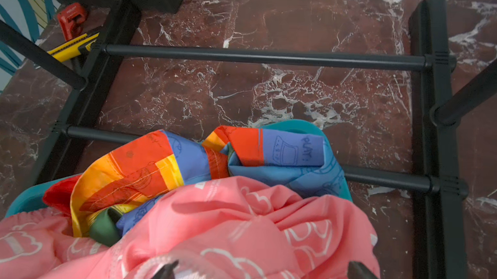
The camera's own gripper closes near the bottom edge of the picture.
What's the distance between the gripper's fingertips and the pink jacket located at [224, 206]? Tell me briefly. 5.6 centimetres.
